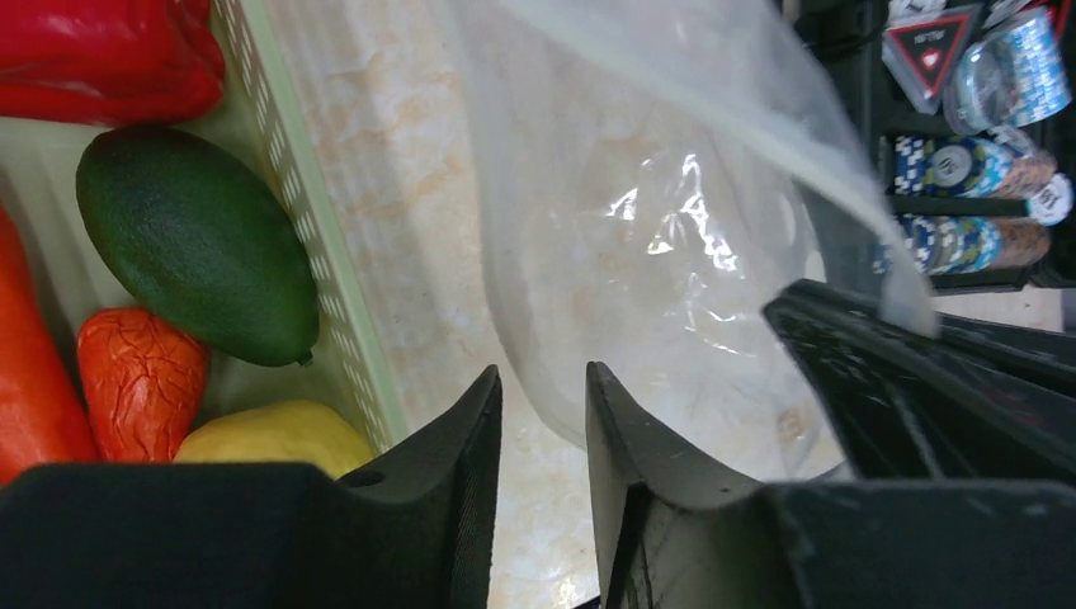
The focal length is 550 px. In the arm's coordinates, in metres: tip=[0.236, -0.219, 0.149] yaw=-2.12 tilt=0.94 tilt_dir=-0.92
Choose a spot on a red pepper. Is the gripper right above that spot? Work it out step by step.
Red pepper: at (109, 62)
Spot straight below the gripper: (424, 339)
Error right in the image ≈ -0.110 m
Error up in the image ≈ 0.089 m
Image right, in the arm's axes = (cos(yaw), sin(yaw)) = (cos(-2.12), sin(-2.12)) = (-0.522, -0.853)
Image up, in the arm's axes = (-sin(yaw), cos(yaw)) = (0.853, -0.522)
Move = error right · image right + error up · image up = -0.110 · (-0.522, -0.853) + 0.089 · (0.853, -0.522) = (0.133, 0.047) m
New position = tip + move = (0.236, -0.219) + (0.133, 0.047) = (0.369, -0.172) m
Length of the move = √(0.133² + 0.047²) = 0.141 m
Lined up (within 0.02 m)? 0.141 ≥ 0.02, so no
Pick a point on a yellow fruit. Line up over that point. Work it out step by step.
Yellow fruit: at (293, 430)
Spot straight below the gripper: (424, 339)
Error right in the image ≈ -0.061 m
Error up in the image ≈ -0.027 m
Image right, in the arm's axes = (cos(yaw), sin(yaw)) = (cos(-2.12), sin(-2.12)) = (-0.522, -0.853)
Image up, in the arm's axes = (-sin(yaw), cos(yaw)) = (0.853, -0.522)
Move = error right · image right + error up · image up = -0.061 · (-0.522, -0.853) + (-0.027) · (0.853, -0.522) = (0.009, 0.066) m
New position = tip + move = (0.236, -0.219) + (0.009, 0.066) = (0.245, -0.153) m
Length of the move = √(0.009² + 0.066²) = 0.067 m
Already lined up (within 0.02 m)? 0.067 ≥ 0.02, so no
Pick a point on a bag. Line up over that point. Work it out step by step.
Bag: at (682, 193)
Spot straight below the gripper: (424, 339)
Error right in the image ≈ 0.156 m
Error up in the image ≈ 0.084 m
Image right, in the arm's axes = (cos(yaw), sin(yaw)) = (cos(-2.12), sin(-2.12)) = (-0.522, -0.853)
Image up, in the arm's axes = (-sin(yaw), cos(yaw)) = (0.853, -0.522)
Move = error right · image right + error up · image up = 0.156 · (-0.522, -0.853) + 0.084 · (0.853, -0.522) = (-0.010, -0.177) m
New position = tip + move = (0.236, -0.219) + (-0.010, -0.177) = (0.226, -0.396) m
Length of the move = √((-0.010)² + (-0.177)²) = 0.177 m
Already lined up (within 0.02 m)? 0.177 ≥ 0.02, so no
